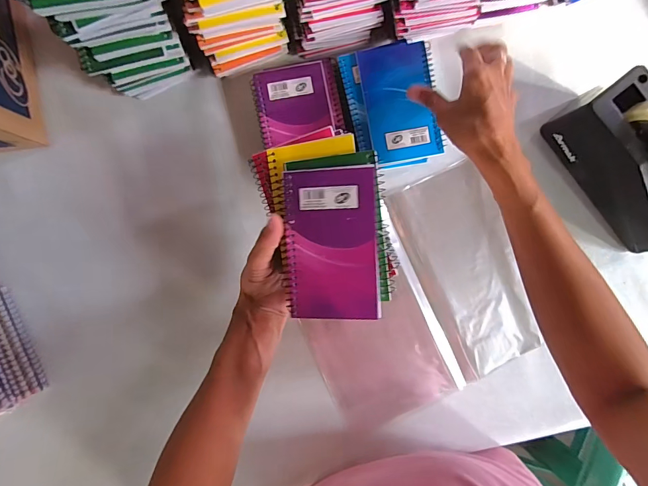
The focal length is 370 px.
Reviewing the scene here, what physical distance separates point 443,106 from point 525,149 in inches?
7.75

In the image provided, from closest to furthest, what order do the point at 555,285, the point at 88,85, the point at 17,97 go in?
the point at 555,285, the point at 17,97, the point at 88,85

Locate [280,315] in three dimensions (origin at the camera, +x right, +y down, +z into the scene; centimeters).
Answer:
(-4.3, 7.3, 37.0)

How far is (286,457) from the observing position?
45.4cm

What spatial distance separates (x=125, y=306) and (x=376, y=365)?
0.326 metres

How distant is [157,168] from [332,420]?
1.247 feet

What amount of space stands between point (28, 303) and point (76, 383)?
0.365 ft

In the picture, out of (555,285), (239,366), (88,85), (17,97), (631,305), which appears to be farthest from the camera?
(631,305)

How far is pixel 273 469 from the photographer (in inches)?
17.68

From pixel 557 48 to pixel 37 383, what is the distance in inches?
33.28

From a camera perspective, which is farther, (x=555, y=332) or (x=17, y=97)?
(x=17, y=97)

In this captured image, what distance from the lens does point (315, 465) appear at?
0.463m

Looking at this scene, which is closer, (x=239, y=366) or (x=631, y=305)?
(x=239, y=366)

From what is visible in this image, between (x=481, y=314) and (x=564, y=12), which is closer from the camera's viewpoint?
(x=481, y=314)

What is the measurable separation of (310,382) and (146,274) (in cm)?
24.3

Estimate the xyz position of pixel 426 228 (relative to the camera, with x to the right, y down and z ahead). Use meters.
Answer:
(0.129, -0.019, 0.461)

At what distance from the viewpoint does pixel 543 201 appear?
0.990 feet

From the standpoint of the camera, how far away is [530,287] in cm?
32.4

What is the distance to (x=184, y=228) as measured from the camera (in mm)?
454

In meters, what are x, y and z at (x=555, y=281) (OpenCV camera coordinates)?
(0.190, 0.031, 0.298)

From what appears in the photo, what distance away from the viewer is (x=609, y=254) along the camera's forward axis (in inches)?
18.71

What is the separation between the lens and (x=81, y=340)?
18.06 inches

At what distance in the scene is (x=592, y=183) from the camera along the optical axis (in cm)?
44.0
